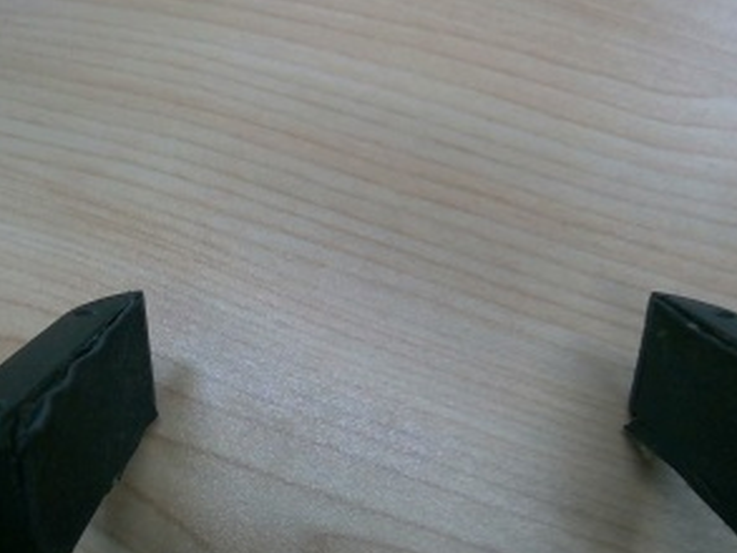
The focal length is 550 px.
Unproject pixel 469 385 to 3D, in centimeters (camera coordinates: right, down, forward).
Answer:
(1.9, 2.0, 10.3)

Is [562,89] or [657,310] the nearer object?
[657,310]

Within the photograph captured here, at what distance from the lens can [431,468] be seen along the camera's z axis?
0.314 feet

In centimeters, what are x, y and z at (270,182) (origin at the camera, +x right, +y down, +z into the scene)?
(-2.2, -2.1, 12.3)

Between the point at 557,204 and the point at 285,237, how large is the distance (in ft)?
0.20

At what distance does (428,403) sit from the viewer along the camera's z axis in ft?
0.33

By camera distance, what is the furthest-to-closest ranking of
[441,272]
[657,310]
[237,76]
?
[237,76]
[441,272]
[657,310]

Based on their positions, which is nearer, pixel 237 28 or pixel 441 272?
pixel 441 272

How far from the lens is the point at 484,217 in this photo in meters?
0.12

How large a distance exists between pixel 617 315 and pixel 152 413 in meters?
0.09

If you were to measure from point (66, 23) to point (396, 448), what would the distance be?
0.464 feet

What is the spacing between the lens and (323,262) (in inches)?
4.49

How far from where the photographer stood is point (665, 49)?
14.7 cm

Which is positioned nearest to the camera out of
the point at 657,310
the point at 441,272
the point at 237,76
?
the point at 657,310

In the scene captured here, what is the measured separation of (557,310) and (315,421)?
0.05m

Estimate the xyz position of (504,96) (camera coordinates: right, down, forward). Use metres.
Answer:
(0.034, -0.045, 0.138)

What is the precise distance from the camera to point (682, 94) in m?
0.14

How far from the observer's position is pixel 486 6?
0.504ft

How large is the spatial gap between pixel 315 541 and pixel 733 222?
0.358ft

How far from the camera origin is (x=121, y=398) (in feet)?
0.24

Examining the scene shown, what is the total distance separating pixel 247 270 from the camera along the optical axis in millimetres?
112

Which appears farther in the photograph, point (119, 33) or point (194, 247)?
point (119, 33)

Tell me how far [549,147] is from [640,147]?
2.2cm
